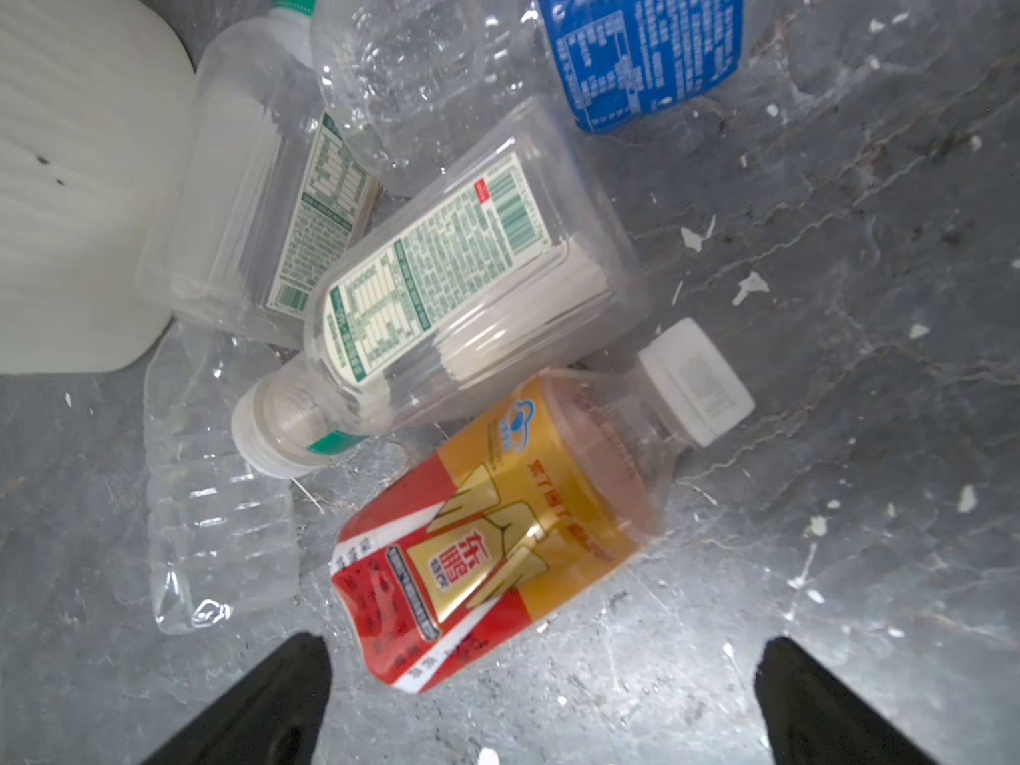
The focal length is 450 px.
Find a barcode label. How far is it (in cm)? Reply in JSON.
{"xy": [510, 206], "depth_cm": 11.2}
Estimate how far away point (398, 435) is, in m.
0.202
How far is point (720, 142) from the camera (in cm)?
14.8
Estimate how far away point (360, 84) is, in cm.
14.0
